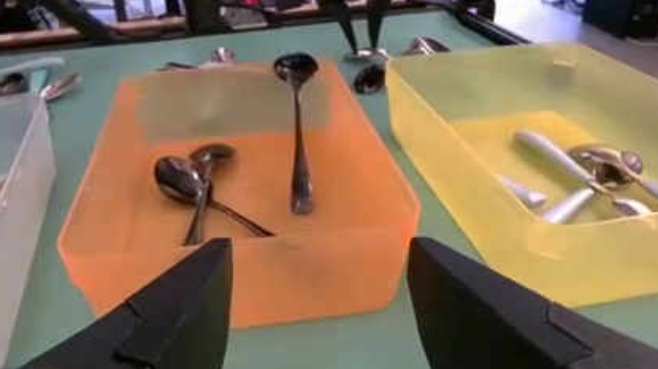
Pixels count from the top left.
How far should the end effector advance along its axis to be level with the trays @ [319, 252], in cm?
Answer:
14.0 centimeters
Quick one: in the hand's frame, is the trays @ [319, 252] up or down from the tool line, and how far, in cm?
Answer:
down 7.1 centimeters
